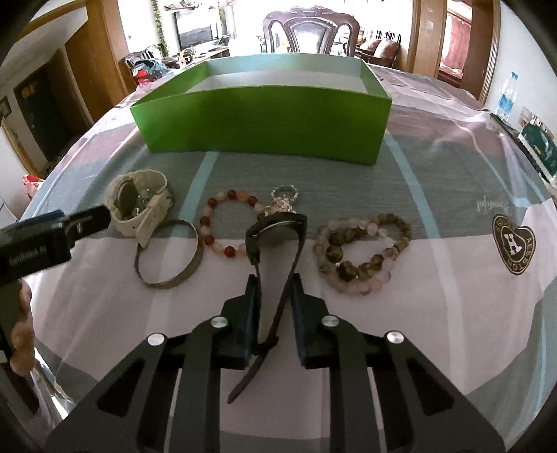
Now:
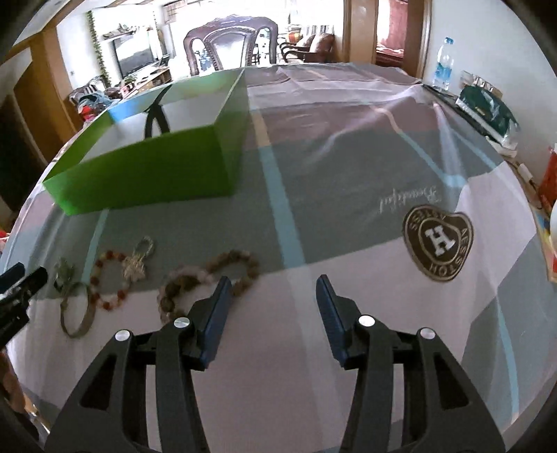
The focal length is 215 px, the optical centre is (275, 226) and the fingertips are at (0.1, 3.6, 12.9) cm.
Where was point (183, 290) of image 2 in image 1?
[346, 242]
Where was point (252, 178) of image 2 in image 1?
[384, 157]
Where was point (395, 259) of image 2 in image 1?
[490, 249]
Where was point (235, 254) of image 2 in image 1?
[393, 217]
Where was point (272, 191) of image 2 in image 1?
[404, 172]
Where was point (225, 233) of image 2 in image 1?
[373, 197]
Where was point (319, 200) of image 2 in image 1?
[439, 190]
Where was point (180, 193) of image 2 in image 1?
[324, 152]
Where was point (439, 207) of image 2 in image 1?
[510, 220]
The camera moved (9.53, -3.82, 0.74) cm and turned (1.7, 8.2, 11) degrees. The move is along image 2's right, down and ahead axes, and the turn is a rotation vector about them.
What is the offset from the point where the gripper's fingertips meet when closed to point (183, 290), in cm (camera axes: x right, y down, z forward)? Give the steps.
Match in image 1: (346, 242)
Lens distortion: too large to triangulate
Estimated depth ≈ 14.4 cm
Right of the camera ≈ -6.8 cm
Down from the camera ≈ 4.7 cm
Offset = (right, down, depth) - fingertips = (-6.8, 4.7, 14.4) - (0.1, 3.6, 12.9) = (-6.9, 1.1, 1.5) cm
Between the fingers? no
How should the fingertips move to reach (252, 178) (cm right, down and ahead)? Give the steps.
Match in image 1: (384, 157)
Lens distortion: too large to triangulate
Estimated depth ≈ 21.0 cm
Right of the camera = (x - centre x) · depth / focal length = (252 - 275) · 21.0 / 215 = -2.2 cm
Down from the camera = (y - centre y) · depth / focal length = (178 - 226) · 21.0 / 215 = -4.7 cm
Offset = (right, down, depth) - fingertips = (-2.2, -4.7, 21.0) - (0.1, 3.6, 12.9) = (-2.3, -8.3, 8.1) cm
Between the fingers? no
